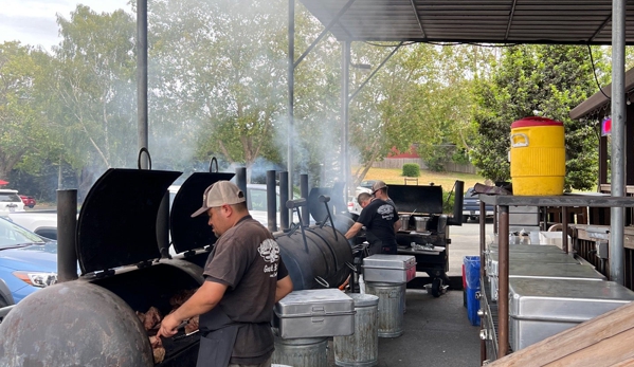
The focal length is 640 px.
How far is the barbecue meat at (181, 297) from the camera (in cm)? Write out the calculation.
Edges: (171, 308), (196, 288)
True size ≈ 25.0 cm
Size in pixels = √((196 - 171)² + (308 - 288)²) = 32 px
Depth = focal length × true size / size in pixels = 640 × 25.0 / 32 = 500.0 cm
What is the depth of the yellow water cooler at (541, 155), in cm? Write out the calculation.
Edges: (537, 116), (537, 195)
True size ≈ 35.7 cm
Size in pixels = 195 - 116 = 79 px
Depth = focal length × true size / size in pixels = 640 × 35.7 / 79 = 289.2 cm
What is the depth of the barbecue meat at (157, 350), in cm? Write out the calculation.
Edges: (154, 335), (161, 362)
True size ≈ 17.8 cm
Size in pixels = √((161 - 154)² + (362 - 335)²) = 28 px
Depth = focal length × true size / size in pixels = 640 × 17.8 / 28 = 406.9 cm
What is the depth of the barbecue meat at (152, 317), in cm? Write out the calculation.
Edges: (151, 306), (150, 331)
True size ≈ 17.6 cm
Size in pixels = √((151 - 150)² + (331 - 306)²) = 25 px
Depth = focal length × true size / size in pixels = 640 × 17.6 / 25 = 450.6 cm
